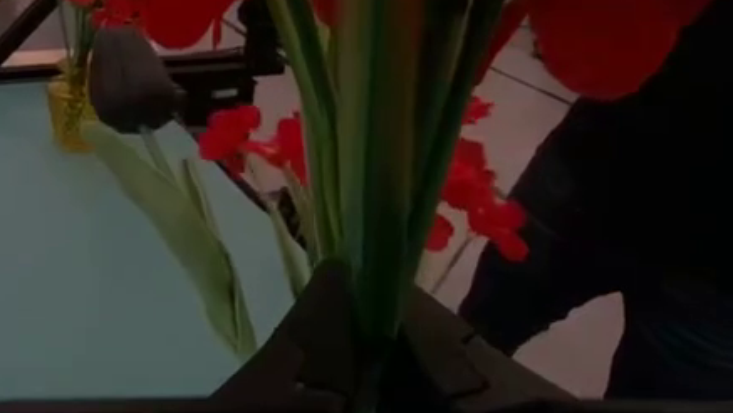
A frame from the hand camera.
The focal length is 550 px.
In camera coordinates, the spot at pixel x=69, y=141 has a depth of 0.62 metres.
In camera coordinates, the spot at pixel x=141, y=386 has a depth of 0.38 metres.
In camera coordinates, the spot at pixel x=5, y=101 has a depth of 0.68 metres.
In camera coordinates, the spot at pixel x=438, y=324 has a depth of 0.08 metres.
